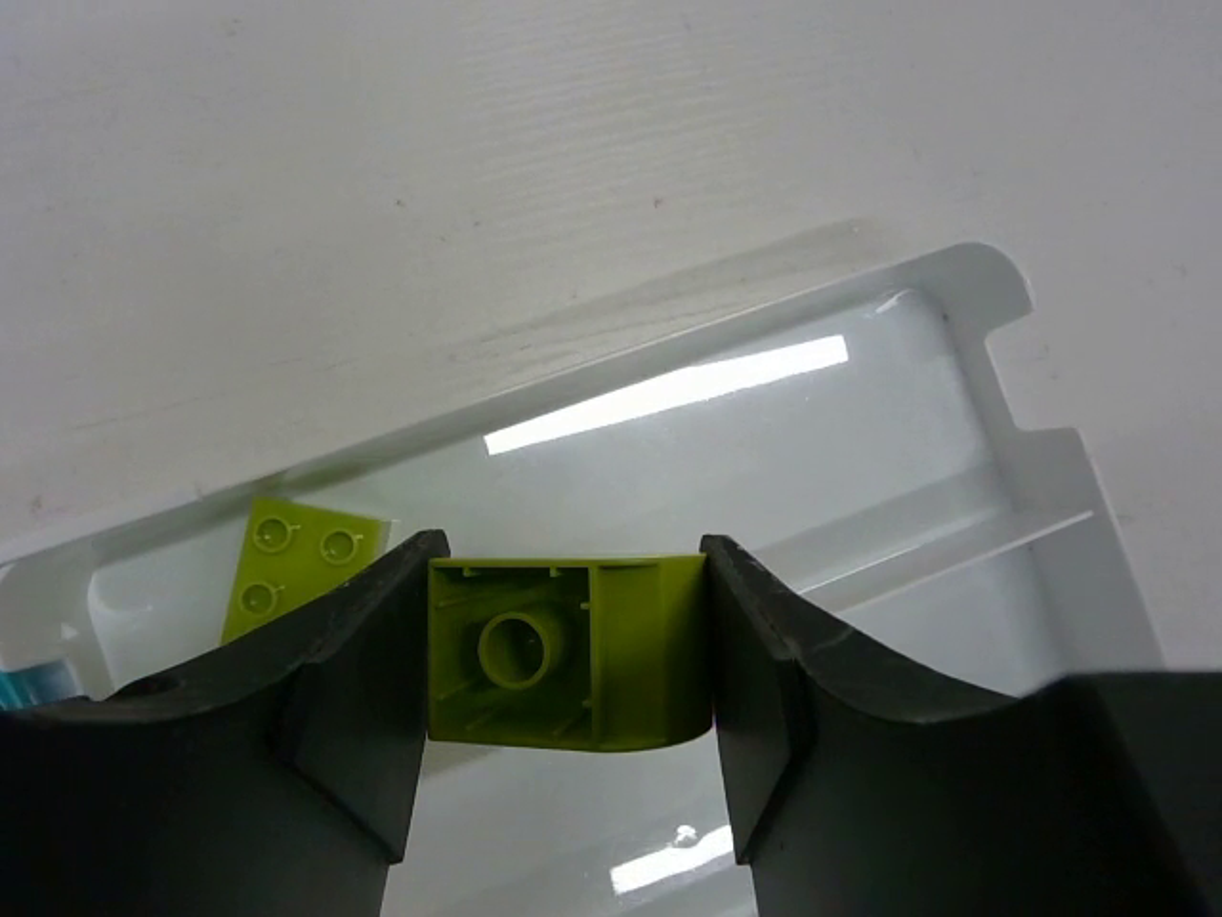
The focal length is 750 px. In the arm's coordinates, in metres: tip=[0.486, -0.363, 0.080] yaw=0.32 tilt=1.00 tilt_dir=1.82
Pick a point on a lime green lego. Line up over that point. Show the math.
Lime green lego: pixel (554, 654)
Spot straight below the gripper: (585, 550)
Offset right in the picture ~ -0.007 m
Offset up in the picture ~ -0.018 m
Picture right, in the arm's axes = (cos(yaw), sin(yaw)) = (cos(0.32), sin(0.32)) = (0.949, 0.315)
Picture up, in the arm's axes = (-sin(yaw), cos(yaw)) = (-0.315, 0.949)
Move = offset right * picture right + offset up * picture up = -0.007 * (0.949, 0.315) + (-0.018) * (-0.315, 0.949) = (-0.001, -0.019) m
New position = tip + move = (0.486, -0.363) + (-0.001, -0.019) = (0.485, -0.382) m
Distance to move = sqrt((-0.001)**2 + (-0.019)**2) = 0.019 m
Lined up before the move (within 0.02 m)? 0.019 < 0.02, so yes
